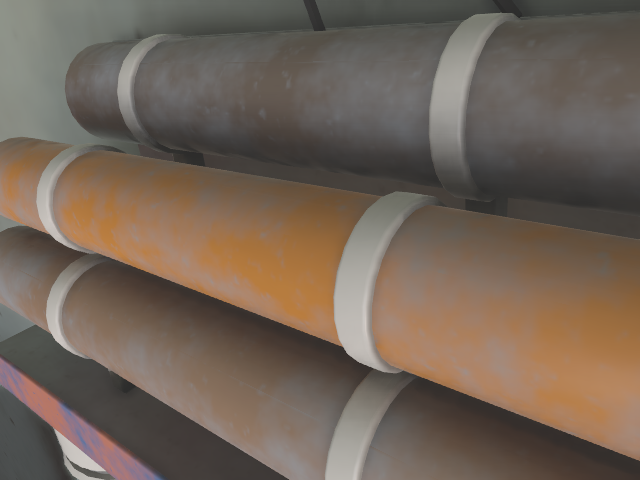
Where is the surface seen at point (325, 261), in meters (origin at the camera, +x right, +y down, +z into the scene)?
(0.002, 0.007, 0.187)

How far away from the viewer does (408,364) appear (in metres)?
0.178

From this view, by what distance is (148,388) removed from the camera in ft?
0.908

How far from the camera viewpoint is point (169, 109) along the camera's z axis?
31.1 cm

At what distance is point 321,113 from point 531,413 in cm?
14.6

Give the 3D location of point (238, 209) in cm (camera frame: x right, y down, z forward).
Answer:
(-3.2, -1.2, 21.9)

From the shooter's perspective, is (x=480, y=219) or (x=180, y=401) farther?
(x=180, y=401)

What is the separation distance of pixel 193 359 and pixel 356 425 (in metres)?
0.089

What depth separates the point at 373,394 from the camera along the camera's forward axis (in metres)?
0.199

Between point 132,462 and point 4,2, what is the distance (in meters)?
0.507

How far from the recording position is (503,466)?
0.555 ft

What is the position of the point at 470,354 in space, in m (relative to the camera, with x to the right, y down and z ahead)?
(0.042, 0.032, 0.157)

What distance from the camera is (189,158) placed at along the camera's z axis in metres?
0.368

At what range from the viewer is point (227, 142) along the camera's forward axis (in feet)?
0.972

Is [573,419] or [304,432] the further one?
[304,432]

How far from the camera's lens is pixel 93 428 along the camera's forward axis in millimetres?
299

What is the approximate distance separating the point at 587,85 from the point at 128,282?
9.41 inches

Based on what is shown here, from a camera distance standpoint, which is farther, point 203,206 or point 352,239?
point 203,206

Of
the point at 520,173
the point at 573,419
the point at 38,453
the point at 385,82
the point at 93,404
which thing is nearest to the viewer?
the point at 573,419

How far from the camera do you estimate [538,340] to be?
144mm

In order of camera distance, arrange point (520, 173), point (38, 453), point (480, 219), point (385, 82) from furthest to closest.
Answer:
point (38, 453) > point (385, 82) > point (520, 173) > point (480, 219)

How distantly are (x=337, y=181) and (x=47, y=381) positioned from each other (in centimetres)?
24.2

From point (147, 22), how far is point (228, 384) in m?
0.319
